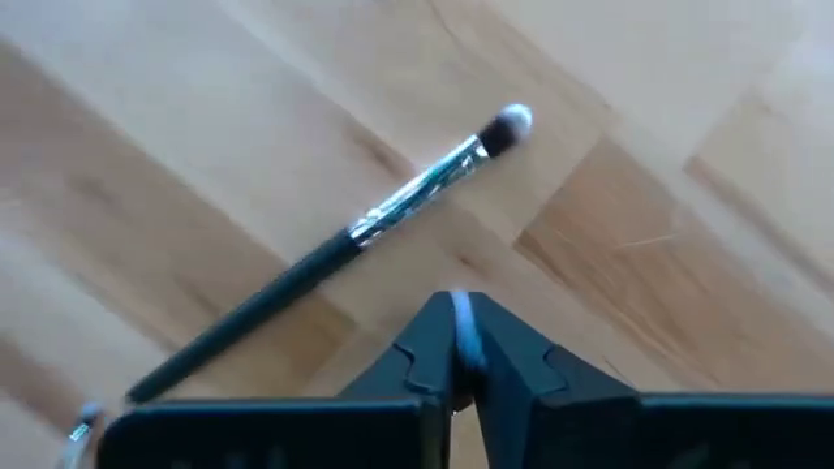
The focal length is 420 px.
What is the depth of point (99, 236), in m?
0.13
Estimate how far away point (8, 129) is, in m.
0.12
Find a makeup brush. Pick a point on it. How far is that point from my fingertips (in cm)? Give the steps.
Where the fingertips would meet: at (465, 308), depth ≈ 10.9 cm
Makeup brush: at (504, 130), depth ≈ 11.7 cm
Forward = object depth - fingertip depth = 11.7 - 10.9 = 0.8 cm
Right of the fingertips ≈ 1.2 cm
Down from the fingertips ≈ -4.8 cm
Distance = √(forward² + right² + down²) = √(0.8² + 1.2² + (-4.8)²) = 5.0 cm
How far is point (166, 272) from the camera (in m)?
0.13
